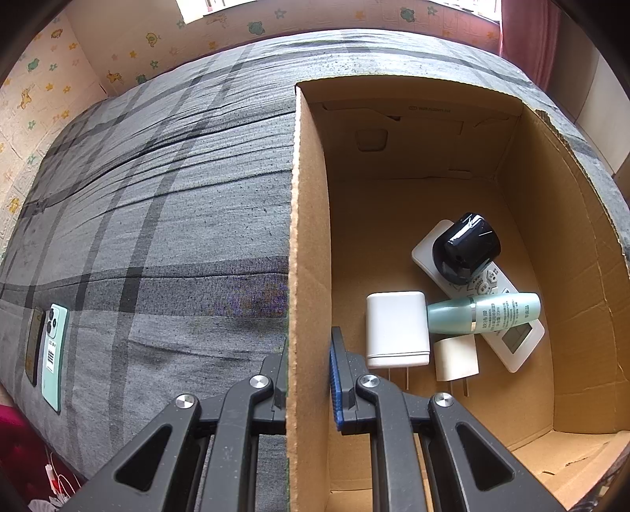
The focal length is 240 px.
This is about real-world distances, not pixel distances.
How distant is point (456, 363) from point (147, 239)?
13.00 inches

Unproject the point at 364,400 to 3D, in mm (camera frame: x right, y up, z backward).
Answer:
(19, -45, -75)

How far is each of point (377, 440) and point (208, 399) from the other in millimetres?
59

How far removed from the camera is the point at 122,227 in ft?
0.855

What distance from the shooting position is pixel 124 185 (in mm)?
305

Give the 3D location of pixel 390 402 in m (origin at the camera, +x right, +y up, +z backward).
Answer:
(0.026, -0.042, -0.068)

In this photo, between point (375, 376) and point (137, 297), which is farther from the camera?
point (137, 297)

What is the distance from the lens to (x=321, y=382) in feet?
0.292

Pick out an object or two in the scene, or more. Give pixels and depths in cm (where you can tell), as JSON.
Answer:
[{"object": "reddish curtain", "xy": [527, 43]}, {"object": "white charger", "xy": [397, 329], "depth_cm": 14.7}, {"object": "mint green phone", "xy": [55, 352]}, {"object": "open cardboard box", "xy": [307, 220], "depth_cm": 10.1}, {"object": "pale green bottle", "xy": [484, 313], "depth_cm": 12.6}, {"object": "dark flat case", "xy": [33, 344]}]

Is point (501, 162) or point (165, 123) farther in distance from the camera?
point (165, 123)

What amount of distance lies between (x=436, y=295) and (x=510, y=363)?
0.087 metres

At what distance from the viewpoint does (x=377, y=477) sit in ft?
0.152

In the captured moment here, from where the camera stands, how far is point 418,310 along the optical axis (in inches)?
5.90

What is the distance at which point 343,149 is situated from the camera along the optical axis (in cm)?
20.3

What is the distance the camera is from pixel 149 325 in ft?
0.647

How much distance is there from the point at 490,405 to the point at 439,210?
183 mm

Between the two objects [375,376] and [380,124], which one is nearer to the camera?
[375,376]

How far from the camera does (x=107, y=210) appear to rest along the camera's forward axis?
28.4cm
